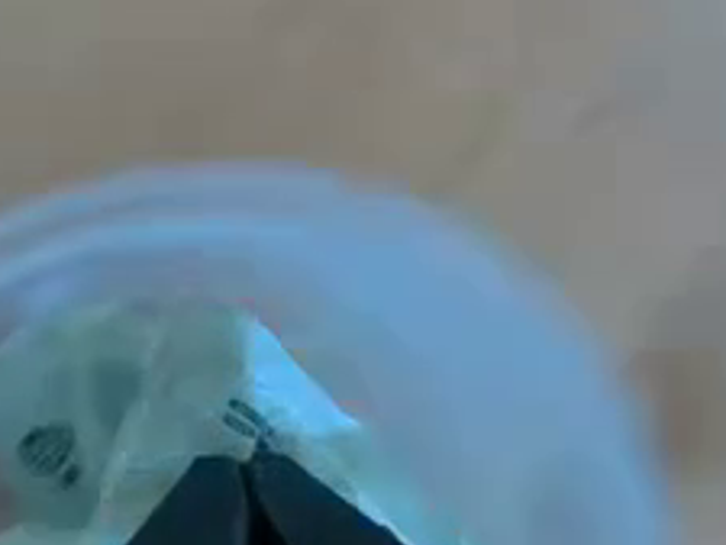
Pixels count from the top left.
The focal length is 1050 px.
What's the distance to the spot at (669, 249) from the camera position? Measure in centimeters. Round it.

It's about 22 cm away.

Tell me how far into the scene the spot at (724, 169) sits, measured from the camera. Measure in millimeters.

It's about 223 mm away.

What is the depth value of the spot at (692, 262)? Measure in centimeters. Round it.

About 22 cm.

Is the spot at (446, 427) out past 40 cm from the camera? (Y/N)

N.

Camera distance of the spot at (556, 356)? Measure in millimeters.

The spot at (556, 356) sits about 214 mm away.

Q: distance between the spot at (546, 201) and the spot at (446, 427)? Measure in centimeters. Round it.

~5 cm

